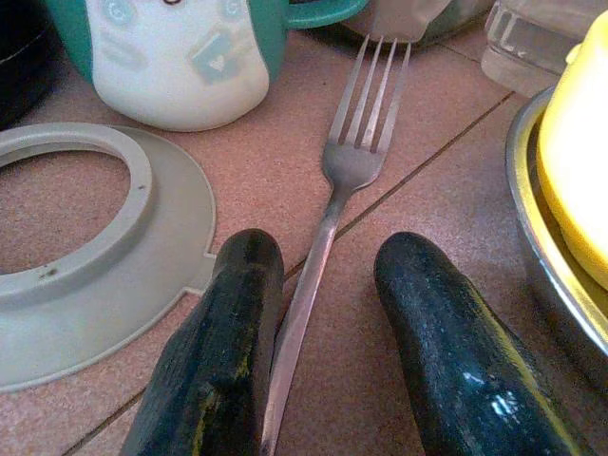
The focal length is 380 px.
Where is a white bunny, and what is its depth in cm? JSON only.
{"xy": [171, 57], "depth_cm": 10.7}
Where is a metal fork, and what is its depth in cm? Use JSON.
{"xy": [356, 161], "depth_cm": 14.3}
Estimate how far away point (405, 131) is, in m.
0.159
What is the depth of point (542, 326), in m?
0.107
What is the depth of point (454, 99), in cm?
17.7
